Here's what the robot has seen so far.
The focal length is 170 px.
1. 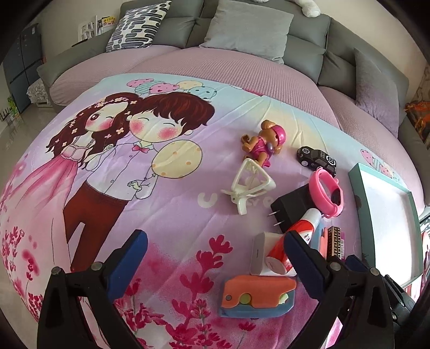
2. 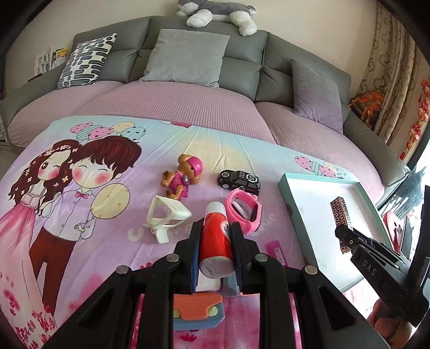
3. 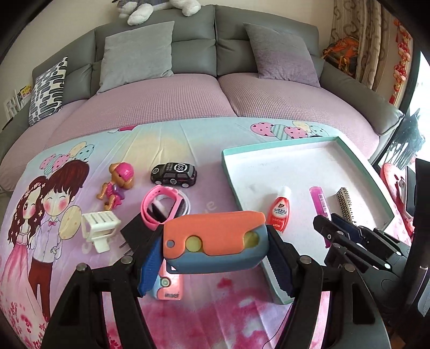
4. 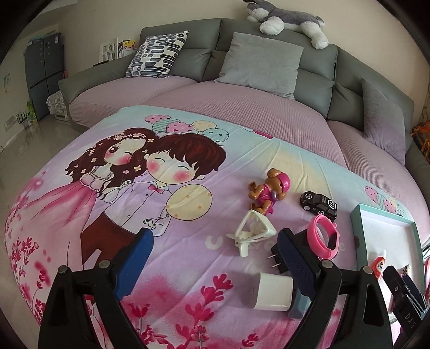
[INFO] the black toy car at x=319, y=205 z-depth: 0.22 metres
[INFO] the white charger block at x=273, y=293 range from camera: 0.13 metres
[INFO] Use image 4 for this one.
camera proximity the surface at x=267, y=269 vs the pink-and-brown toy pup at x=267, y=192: The surface at x=267, y=269
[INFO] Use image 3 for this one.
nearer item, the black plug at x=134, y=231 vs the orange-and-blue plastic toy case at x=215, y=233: The orange-and-blue plastic toy case
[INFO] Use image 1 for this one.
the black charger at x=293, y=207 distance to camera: 0.16 metres
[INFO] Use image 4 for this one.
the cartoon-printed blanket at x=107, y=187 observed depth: 0.23 metres
